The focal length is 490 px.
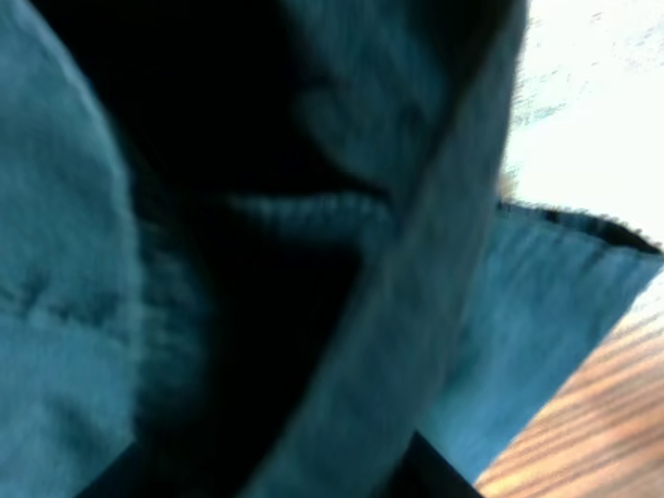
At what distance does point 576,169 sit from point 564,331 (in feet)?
0.188

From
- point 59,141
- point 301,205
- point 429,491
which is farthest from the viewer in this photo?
point 301,205

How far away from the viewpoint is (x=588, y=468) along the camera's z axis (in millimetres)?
218

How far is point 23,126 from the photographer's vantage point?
0.356 ft

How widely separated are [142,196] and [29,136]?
3.0 centimetres

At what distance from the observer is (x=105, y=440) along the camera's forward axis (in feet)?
0.476

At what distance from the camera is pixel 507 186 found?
0.149 m

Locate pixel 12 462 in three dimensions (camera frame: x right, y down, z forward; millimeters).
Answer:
(-101, 68, 143)

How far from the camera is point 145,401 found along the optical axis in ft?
0.458

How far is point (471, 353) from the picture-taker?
0.166 m

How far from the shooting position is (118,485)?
59 millimetres

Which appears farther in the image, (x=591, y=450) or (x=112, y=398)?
(x=591, y=450)

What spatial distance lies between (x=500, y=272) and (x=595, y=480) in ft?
0.428

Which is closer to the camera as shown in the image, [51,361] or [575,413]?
[51,361]

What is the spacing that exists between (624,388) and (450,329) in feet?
0.314

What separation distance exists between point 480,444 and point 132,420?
124 millimetres

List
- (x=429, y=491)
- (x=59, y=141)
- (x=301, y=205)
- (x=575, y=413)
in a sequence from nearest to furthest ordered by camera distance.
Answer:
(x=429, y=491) → (x=59, y=141) → (x=301, y=205) → (x=575, y=413)

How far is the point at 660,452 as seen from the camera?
22.6 cm

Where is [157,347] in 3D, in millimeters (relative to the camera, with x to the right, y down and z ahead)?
(-50, 28, 135)

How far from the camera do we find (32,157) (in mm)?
112

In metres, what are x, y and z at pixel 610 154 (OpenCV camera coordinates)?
(0.084, -0.029, 0.155)

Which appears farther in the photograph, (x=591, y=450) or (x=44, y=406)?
(x=591, y=450)

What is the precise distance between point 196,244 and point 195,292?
0.045 feet
